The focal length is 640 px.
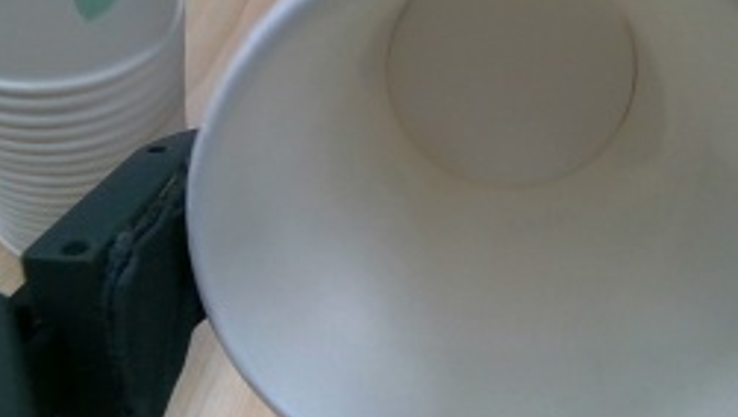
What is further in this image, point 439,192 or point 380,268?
point 439,192

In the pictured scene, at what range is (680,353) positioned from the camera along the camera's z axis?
0.083 meters

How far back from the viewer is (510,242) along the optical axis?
4.75 inches

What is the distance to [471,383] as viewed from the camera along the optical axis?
92 millimetres

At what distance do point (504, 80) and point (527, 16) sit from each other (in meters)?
0.015

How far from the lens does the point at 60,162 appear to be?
0.189m

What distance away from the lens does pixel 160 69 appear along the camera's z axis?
184 mm

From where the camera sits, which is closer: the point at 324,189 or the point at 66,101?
the point at 324,189

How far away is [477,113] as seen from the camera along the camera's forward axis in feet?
0.446

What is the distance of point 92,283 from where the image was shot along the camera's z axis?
7.2 cm

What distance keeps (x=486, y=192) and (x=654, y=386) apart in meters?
0.064

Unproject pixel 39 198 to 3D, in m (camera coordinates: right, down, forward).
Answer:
(-0.101, -0.004, 0.202)

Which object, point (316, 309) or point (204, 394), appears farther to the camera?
point (204, 394)

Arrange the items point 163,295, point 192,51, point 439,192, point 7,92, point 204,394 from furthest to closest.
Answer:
point 192,51, point 204,394, point 7,92, point 439,192, point 163,295

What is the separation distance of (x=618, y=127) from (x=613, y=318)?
0.047 metres

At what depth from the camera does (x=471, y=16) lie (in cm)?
12.0

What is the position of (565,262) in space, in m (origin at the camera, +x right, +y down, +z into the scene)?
(0.034, 0.009, 0.109)

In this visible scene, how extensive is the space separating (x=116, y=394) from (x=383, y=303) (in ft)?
0.127

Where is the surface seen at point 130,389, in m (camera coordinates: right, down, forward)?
(-0.028, 0.021, 0.078)

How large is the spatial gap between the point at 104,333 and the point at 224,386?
159 millimetres

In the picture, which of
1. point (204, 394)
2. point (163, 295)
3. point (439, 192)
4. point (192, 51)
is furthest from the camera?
point (192, 51)

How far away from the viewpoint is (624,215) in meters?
0.108

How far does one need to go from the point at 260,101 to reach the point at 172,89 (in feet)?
0.444
